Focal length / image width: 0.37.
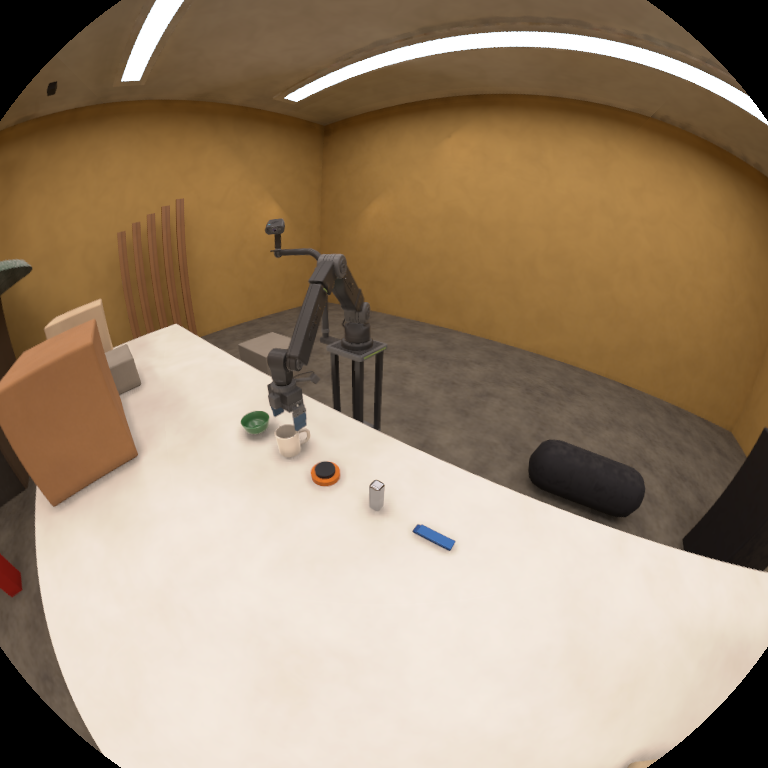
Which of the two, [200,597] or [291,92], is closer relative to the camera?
[200,597]

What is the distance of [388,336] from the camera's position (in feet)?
12.986

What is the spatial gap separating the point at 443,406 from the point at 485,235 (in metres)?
2.742

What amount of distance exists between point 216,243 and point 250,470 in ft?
14.326

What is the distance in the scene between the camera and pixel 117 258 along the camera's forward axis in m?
2.271

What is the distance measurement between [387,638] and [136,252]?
14.174 ft

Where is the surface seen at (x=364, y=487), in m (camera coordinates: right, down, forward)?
(-0.051, 0.270, 0.697)

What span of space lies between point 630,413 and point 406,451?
3.206 meters

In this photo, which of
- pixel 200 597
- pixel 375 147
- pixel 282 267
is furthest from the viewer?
pixel 282 267

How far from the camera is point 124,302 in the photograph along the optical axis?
259.0 cm

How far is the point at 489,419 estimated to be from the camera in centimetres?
227.5

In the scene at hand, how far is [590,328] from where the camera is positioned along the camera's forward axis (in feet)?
10.199

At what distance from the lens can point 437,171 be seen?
3.406m

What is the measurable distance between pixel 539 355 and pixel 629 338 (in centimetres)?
142.8

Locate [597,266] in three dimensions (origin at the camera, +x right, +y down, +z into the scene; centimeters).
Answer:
(282.7, -155.6, 272.9)

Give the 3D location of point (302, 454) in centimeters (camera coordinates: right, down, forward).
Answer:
(-24.2, 20.9, 79.0)

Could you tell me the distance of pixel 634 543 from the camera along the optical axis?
45.9 cm

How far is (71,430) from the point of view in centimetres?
44.4

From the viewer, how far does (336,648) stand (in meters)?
0.336

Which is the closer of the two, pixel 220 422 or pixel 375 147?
pixel 220 422

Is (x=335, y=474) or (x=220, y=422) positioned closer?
(x=335, y=474)

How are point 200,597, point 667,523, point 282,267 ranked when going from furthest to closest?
point 282,267, point 667,523, point 200,597

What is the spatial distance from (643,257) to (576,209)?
1.108m
